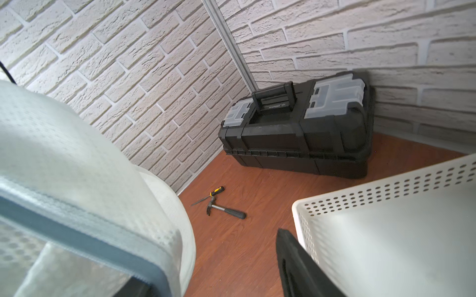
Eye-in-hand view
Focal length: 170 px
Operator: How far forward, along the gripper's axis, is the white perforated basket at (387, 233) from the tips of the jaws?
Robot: Estimated 6.1 in.
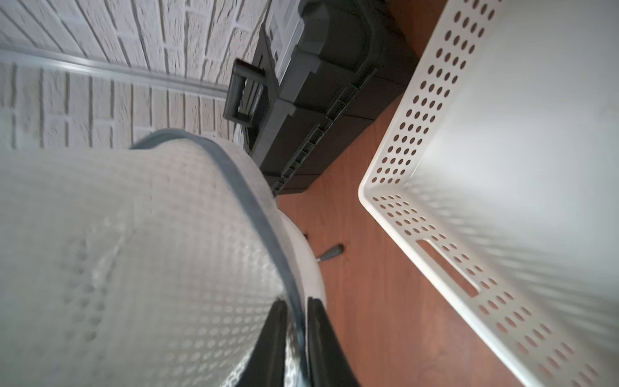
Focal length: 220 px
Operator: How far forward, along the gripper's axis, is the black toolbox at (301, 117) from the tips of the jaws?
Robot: Estimated 10.7 in.
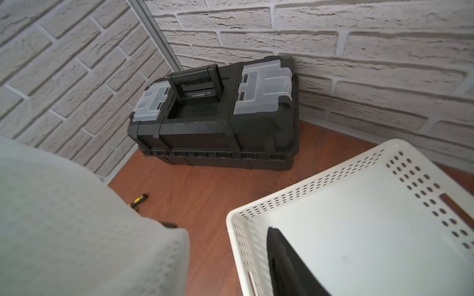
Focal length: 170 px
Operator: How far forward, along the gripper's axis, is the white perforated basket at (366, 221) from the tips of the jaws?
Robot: Estimated 6.1 in.
